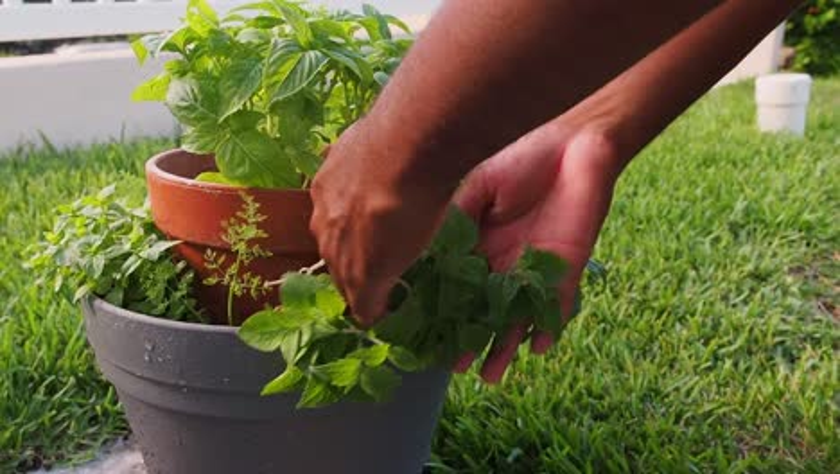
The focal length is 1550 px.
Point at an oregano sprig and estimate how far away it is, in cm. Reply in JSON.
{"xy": [411, 324], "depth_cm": 125.7}
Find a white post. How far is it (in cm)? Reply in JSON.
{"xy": [783, 101], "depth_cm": 320.4}
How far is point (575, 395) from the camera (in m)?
1.698
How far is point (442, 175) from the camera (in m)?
1.071
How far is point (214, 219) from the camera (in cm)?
133.8
